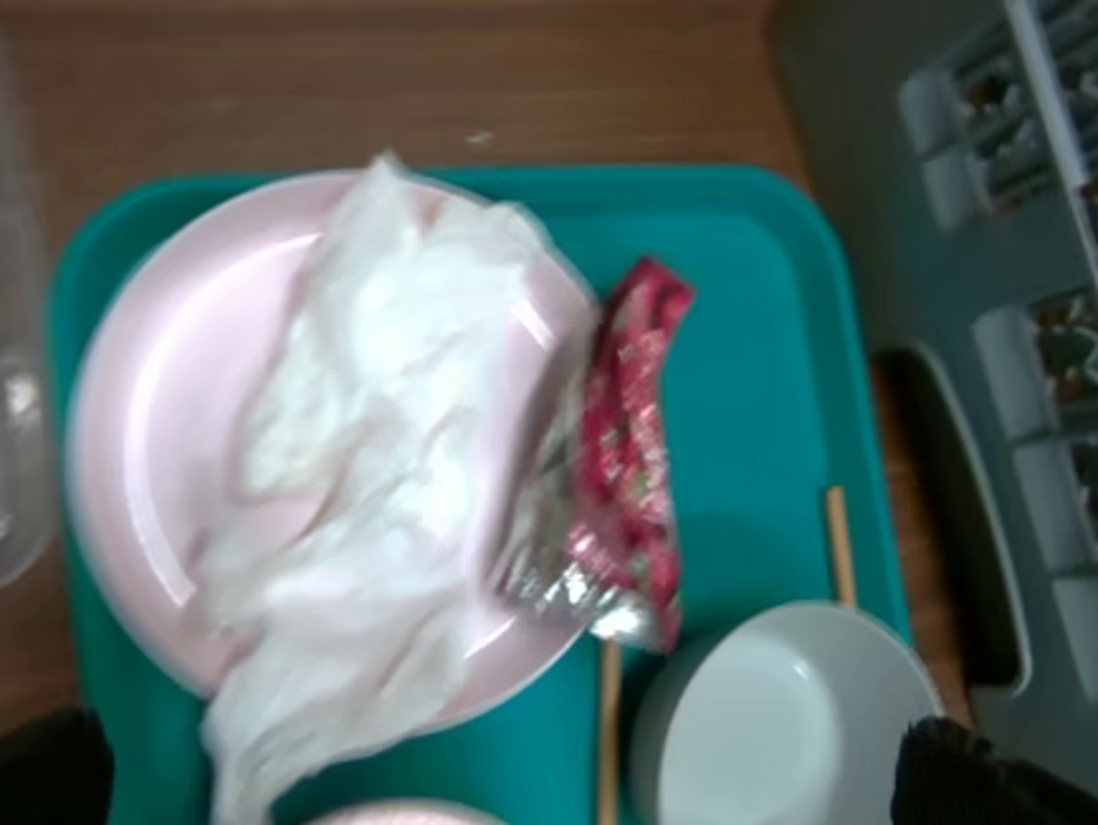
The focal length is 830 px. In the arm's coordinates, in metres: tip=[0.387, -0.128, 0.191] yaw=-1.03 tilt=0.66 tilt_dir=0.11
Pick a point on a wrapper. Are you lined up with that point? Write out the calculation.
Wrapper: pixel (590, 573)
Where the gripper would land if lowered straight down: (326, 629)
Error right in the picture ≈ 0.078 m
Error up in the picture ≈ 0.020 m
Picture right, in the arm's axes = (cos(yaw), sin(yaw)) = (cos(-1.03), sin(-1.03)) = (0.515, -0.857)
Picture up, in the arm's axes = (-sin(yaw), cos(yaw)) = (0.857, 0.515)
Move = error right × picture right + error up × picture up = 0.078 × (0.515, -0.857) + 0.020 × (0.857, 0.515) = (0.057, -0.057) m
Target = tip + move = (0.387, -0.128) + (0.057, -0.057) = (0.444, -0.185) m
Distance to move = √(0.057² + (-0.057)²) = 0.081 m
Lined up (within 0.02 m)? 0.081 ≥ 0.02, so no
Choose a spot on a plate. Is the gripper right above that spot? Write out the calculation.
Plate: pixel (185, 340)
Where the gripper would land if lowered straight down: (326, 629)
Error right in the picture ≈ -0.050 m
Error up in the picture ≈ 0.093 m
Picture right, in the arm's axes = (cos(yaw), sin(yaw)) = (cos(-1.03), sin(-1.03)) = (0.515, -0.857)
Picture up, in the arm's axes = (-sin(yaw), cos(yaw)) = (0.857, 0.515)
Move = error right × picture right + error up × picture up = -0.050 × (0.515, -0.857) + 0.093 × (0.857, 0.515) = (0.054, 0.091) m
Target = tip + move = (0.387, -0.128) + (0.054, 0.091) = (0.441, -0.037) m
Distance to move = √(0.054² + 0.091²) = 0.106 m
Lined up (within 0.02 m)? 0.106 ≥ 0.02, so no
